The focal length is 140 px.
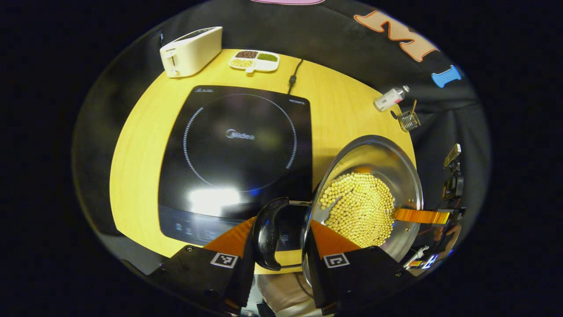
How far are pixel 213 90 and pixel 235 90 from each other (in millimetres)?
50

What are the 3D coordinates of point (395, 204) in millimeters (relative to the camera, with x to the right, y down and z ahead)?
(233, 102, 206)

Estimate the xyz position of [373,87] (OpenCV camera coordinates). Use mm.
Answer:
(440, -403, 479)

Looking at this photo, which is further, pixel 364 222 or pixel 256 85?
pixel 256 85

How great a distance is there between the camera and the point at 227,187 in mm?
203

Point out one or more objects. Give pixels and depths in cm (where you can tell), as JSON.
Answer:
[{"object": "white toaster", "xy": [191, 50]}, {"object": "black cooktop", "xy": [239, 154], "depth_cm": 22.3}, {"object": "table", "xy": [136, 145]}, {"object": "pot", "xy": [369, 193], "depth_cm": 20.9}, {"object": "white bottle", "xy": [389, 99], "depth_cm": 36.1}, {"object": "small wire holder", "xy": [409, 119]}]

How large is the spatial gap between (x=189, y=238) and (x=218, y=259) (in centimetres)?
17.4

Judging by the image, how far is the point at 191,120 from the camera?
0.213 m

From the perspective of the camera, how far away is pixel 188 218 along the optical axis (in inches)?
6.68

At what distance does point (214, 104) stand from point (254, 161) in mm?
155

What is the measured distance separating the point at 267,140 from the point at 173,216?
22.7 cm

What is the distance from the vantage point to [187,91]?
0.263 meters

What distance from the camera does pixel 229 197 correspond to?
199 millimetres

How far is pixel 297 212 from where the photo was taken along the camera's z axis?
201 mm

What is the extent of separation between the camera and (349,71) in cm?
43.6

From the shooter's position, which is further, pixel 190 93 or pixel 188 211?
pixel 190 93

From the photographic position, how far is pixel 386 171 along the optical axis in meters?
0.208

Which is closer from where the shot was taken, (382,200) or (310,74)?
(382,200)
